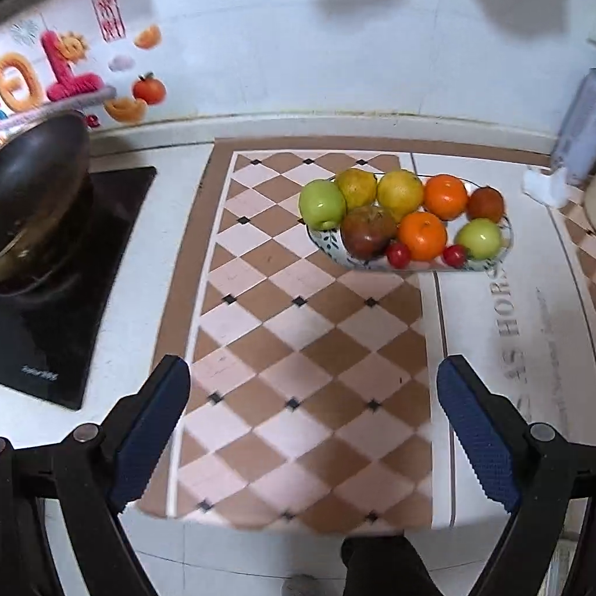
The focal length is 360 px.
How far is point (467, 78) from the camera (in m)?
0.462
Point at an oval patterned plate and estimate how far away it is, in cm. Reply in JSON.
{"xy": [505, 245], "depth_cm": 41.2}
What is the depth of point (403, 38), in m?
0.418
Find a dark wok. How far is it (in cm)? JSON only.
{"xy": [17, 201], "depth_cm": 42.4}
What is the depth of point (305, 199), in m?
0.405
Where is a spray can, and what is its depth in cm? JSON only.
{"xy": [593, 125], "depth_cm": 40.4}
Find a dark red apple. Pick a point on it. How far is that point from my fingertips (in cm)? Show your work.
Where the fingertips would meet: at (310, 352), depth ≈ 13.1 cm
Dark red apple: at (367, 231), depth ≈ 38.5 cm
Forward = object depth − fingertip depth = 38.5 − 13.1 = 25.4 cm
Right of the fingertips ≈ 6.2 cm
Down from the fingertips ≈ -6.5 cm
Distance = √(forward² + right² + down²) = √(25.4² + 6.2² + (-6.5)²) = 26.9 cm
